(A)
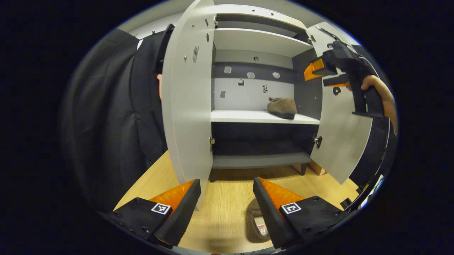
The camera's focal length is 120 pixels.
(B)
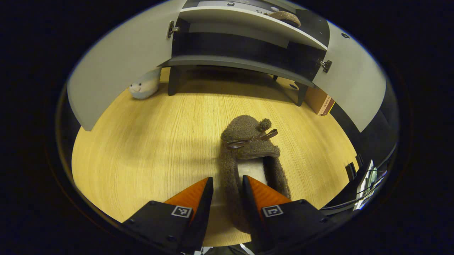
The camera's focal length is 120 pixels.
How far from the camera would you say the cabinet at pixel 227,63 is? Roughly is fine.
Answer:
9 in
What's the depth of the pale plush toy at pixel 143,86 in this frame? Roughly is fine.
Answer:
9 in
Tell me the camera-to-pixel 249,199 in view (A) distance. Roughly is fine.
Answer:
14 in
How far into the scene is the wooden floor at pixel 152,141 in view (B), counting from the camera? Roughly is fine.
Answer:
8 in
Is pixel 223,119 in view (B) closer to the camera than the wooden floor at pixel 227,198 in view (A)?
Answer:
Yes
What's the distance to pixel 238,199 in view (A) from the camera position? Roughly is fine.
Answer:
15 in
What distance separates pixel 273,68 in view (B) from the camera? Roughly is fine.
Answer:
11 in
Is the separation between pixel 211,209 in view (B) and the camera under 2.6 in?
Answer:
No
